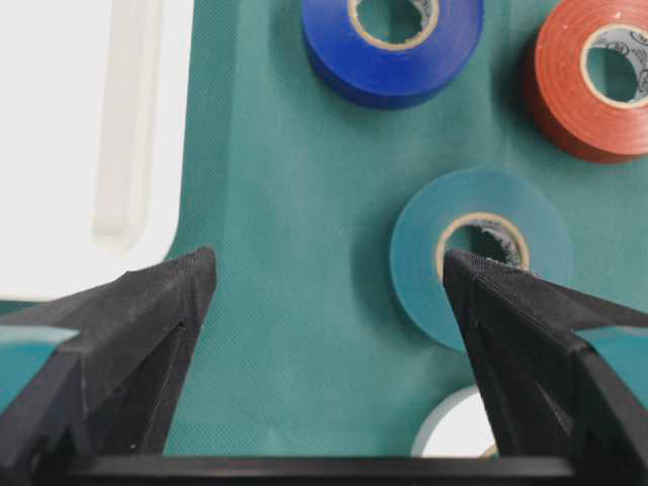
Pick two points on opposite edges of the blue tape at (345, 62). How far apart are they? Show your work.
Real span: about 6.7 cm
Edge pixels: (308, 54), (473, 54)
Apparent span = 473 - 308 = 165 px
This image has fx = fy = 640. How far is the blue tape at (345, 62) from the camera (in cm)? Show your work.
Distance from the camera = focal length * real span / apparent span = 640 * 6.7 / 165 = 26.0 cm
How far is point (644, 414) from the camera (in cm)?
7.7
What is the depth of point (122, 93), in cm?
26.8
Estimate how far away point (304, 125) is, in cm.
27.3
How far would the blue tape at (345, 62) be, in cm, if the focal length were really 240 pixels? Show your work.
Distance from the camera = focal length * real span / apparent span = 240 * 6.7 / 165 = 9.7 cm
